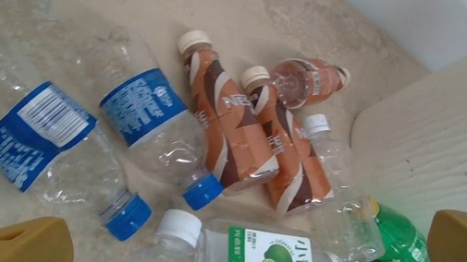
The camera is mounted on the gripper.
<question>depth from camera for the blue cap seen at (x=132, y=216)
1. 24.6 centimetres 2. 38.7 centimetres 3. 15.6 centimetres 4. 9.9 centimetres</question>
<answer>1</answer>
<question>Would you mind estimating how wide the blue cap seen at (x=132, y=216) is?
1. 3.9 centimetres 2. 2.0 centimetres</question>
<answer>2</answer>
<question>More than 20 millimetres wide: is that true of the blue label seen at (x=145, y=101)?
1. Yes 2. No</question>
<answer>1</answer>
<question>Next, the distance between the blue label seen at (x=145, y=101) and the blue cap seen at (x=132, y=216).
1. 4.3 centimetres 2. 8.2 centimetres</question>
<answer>2</answer>
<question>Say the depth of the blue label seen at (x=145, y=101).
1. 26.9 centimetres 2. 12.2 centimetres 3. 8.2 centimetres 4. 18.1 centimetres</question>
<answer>1</answer>
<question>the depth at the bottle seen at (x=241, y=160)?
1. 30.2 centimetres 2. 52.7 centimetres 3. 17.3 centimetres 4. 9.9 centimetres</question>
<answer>1</answer>
